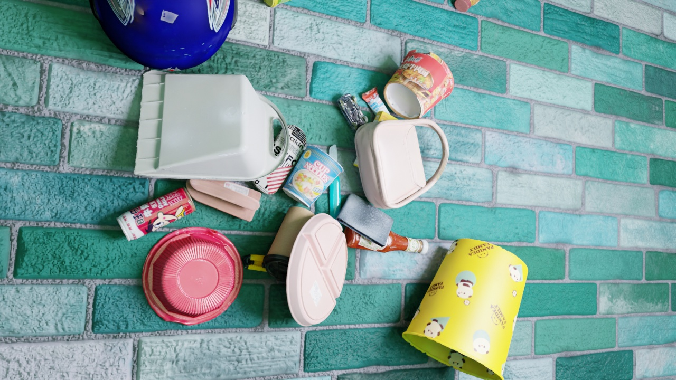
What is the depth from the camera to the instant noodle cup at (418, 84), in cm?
111.1
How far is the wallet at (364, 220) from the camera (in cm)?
106.6
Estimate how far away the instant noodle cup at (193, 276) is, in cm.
93.0
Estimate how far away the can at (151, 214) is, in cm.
91.1
